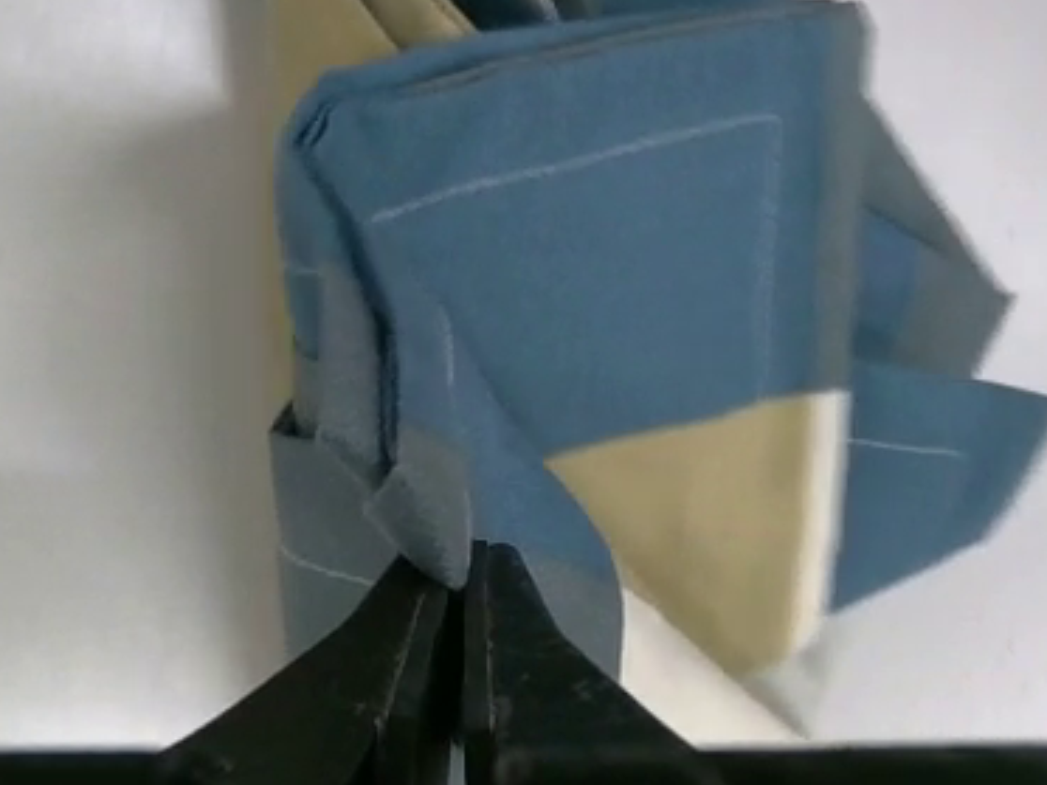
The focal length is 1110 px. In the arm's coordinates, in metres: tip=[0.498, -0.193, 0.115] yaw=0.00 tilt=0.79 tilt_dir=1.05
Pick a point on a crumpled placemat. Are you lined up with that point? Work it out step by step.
Crumpled placemat: at (584, 285)
Where the gripper would land, going straight down: (278, 429)
Error right in the image ~ 0.044 m
Error up in the image ~ 0.032 m
Image right, in the arm's axes = (cos(yaw), sin(yaw)) = (cos(0.00), sin(0.00)) = (1.000, 0.000)
Image up, in the arm's axes = (-sin(yaw), cos(yaw)) = (0.000, 1.000)
Move = error right * image right + error up * image up = 0.044 * (1.000, 0.000) + 0.032 * (0.000, 1.000) = (0.044, 0.032) m
New position = tip + move = (0.498, -0.193) + (0.044, 0.032) = (0.542, -0.161) m
Distance to move = sqrt(0.044**2 + 0.032**2) = 0.054 m
Lined up (within 0.02 m)? 0.054 >= 0.02, so no
